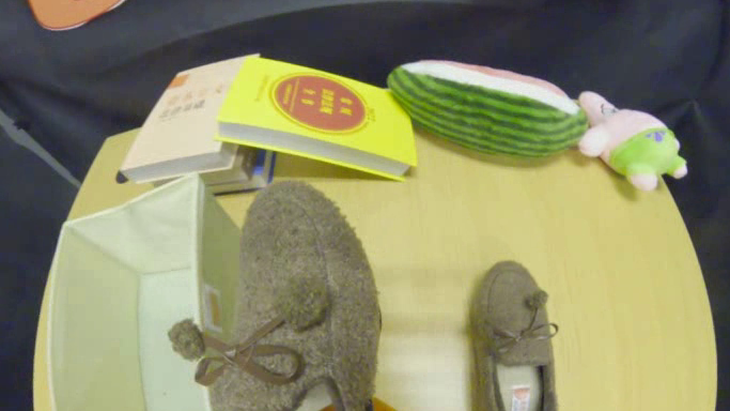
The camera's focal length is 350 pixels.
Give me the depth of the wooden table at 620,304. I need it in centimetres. 35.6 cm
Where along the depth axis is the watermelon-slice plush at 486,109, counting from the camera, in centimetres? 42.3 cm
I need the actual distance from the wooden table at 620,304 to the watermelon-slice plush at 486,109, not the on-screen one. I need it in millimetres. 351 mm
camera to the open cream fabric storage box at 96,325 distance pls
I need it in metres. 0.283 m
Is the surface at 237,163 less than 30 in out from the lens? yes
